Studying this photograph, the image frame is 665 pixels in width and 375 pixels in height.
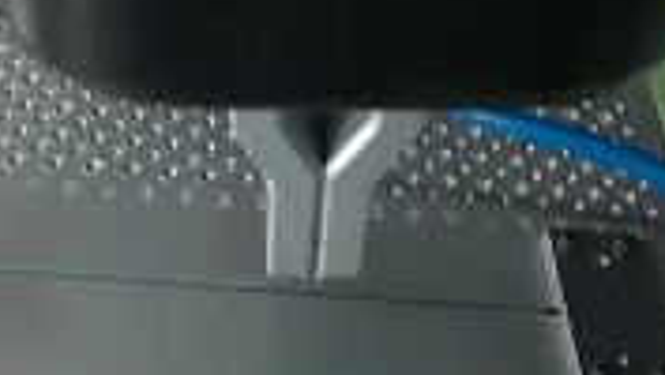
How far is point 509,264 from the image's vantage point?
592 millimetres

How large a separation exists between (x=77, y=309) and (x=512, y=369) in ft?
0.681

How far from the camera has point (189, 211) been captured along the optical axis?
22.64 inches

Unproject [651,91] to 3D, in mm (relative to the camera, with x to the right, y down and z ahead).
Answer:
(190, -57, 702)

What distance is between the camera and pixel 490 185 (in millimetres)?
627

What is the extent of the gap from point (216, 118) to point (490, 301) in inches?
6.97

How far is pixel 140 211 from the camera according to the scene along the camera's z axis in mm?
569

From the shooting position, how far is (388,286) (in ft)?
1.863

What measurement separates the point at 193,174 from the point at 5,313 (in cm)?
12.7

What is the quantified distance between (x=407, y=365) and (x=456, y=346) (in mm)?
28

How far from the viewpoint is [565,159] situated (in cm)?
65.1

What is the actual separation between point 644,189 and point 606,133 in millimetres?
44

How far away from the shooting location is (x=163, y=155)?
597 mm

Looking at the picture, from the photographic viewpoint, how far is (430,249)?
589 mm

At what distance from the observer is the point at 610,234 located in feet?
2.013

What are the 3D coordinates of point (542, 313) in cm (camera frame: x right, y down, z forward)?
(10.3, 6.2, 57.6)

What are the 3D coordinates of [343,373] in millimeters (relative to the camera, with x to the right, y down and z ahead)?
(5, 86, 530)
